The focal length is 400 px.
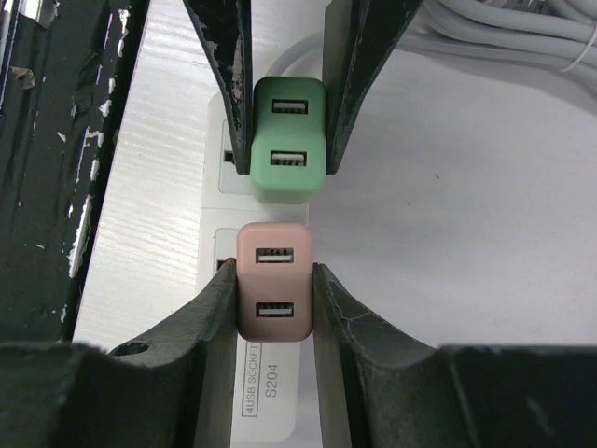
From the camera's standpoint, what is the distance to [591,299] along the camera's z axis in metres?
0.22

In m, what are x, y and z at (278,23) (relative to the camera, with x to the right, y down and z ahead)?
(-0.011, -0.105, 0.211)

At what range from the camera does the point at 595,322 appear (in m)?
0.23

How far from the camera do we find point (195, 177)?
216mm

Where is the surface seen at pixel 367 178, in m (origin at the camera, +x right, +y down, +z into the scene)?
(0.037, -0.024, 0.218)

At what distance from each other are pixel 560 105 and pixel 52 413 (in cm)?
25.5

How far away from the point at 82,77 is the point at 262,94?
0.432 ft

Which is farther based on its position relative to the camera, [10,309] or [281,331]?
[10,309]

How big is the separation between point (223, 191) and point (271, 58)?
7.5cm

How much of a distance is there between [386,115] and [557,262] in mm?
122

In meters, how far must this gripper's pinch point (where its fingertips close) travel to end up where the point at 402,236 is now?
0.10

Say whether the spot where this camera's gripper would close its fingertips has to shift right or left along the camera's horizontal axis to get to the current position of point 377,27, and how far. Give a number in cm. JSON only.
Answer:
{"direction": "right", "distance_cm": 2.9}

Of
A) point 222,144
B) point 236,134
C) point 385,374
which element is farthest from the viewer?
point 222,144

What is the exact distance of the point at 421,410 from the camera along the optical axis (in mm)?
43

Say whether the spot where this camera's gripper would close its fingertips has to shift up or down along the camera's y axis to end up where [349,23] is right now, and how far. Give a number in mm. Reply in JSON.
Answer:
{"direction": "up", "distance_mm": 71}

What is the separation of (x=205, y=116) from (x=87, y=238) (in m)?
0.10

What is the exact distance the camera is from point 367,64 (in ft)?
0.37

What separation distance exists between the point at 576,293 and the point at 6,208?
0.32 meters

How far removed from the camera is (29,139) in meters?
0.21

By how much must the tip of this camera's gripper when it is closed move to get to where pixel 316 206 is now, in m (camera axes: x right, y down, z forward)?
(0.018, -0.027, 0.069)

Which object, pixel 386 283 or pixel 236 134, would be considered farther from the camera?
pixel 386 283

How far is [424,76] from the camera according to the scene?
21.4 cm

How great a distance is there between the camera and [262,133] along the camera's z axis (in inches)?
5.39

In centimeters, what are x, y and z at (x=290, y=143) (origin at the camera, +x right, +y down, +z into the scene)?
(-0.3, -2.7, 13.7)

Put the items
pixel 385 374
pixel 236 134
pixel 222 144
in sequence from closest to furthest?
pixel 385 374 < pixel 236 134 < pixel 222 144

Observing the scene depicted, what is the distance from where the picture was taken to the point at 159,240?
21.9cm

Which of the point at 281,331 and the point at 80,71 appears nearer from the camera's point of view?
the point at 281,331
